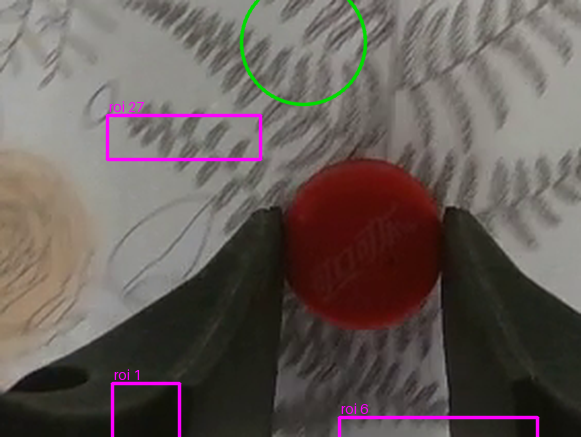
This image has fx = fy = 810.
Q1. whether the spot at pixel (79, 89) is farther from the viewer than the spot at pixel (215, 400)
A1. Yes.

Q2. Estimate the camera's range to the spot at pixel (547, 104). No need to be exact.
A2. 15 centimetres.

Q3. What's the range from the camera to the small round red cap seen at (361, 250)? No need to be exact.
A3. 14 centimetres.

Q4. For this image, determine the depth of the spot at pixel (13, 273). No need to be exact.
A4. 16 centimetres.

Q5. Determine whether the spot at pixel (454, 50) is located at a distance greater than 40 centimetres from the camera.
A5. No.

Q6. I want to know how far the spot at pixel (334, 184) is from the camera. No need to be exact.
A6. 14 centimetres.

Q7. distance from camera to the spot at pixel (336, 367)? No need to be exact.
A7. 16 centimetres.

